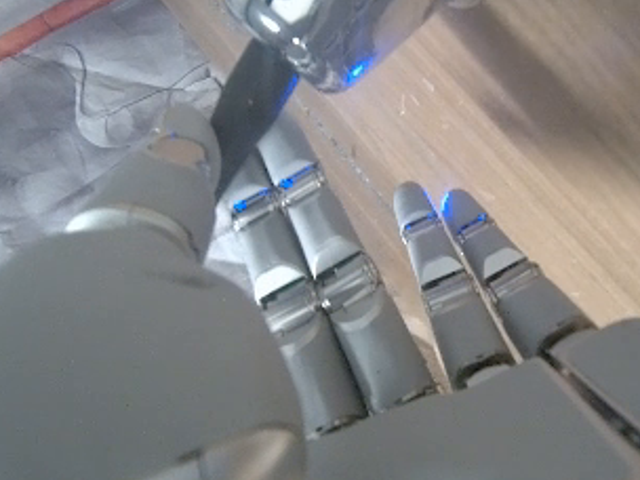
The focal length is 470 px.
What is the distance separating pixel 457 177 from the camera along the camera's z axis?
0.893ft

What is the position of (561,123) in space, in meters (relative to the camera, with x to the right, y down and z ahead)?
(0.090, -0.040, 0.166)

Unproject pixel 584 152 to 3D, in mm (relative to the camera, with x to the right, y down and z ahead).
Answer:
(99, -30, 164)

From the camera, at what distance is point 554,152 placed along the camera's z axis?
7.03 inches

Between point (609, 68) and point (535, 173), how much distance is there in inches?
2.74

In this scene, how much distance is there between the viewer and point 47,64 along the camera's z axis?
849 mm

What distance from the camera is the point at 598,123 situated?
14.9 cm

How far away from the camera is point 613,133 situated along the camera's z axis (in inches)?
5.74

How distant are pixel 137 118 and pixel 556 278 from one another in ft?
2.370

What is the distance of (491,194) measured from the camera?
246mm

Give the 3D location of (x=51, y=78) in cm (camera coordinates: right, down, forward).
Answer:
(-40.5, -22.5, 83.9)

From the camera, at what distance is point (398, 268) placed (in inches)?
21.96

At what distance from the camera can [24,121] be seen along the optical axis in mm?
818

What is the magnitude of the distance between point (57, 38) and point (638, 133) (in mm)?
921

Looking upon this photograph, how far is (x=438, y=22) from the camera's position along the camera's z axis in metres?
0.199

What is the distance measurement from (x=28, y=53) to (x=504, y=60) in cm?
87.7
